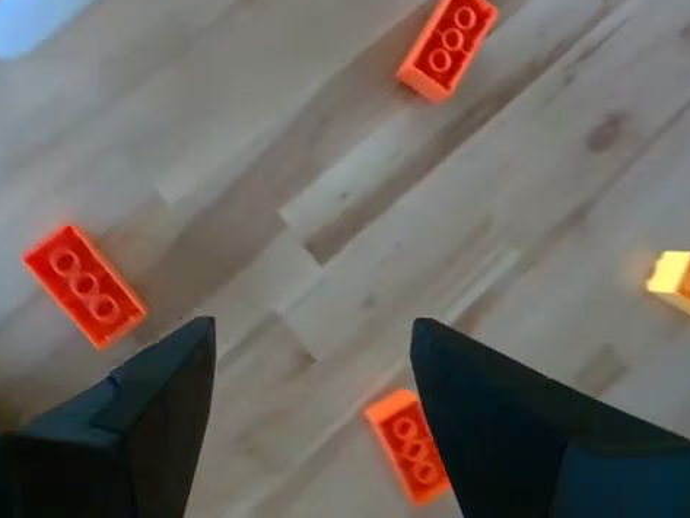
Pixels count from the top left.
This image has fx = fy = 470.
Is the orange block located at 69,267 left or right of the robot hand?
left

If I wanted my jaws lined up with the orange-red block located at 394,415, how far would I slide sideways? No need to be exact.
right 6 centimetres

Which way is the small yellow block located at 689,282 from the gripper, left or right?
right

So how far away from us is the orange block located at 69,267 in this picture? No need to be exact.
around 25 centimetres

Report the distance the small yellow block located at 689,282 lies ahead of the fingertips along the gripper's heading. No need to be exact.
around 21 centimetres

Teleop question: on the wrist feed, do I drive up or down to aim at the orange-red block located at 394,415?
down

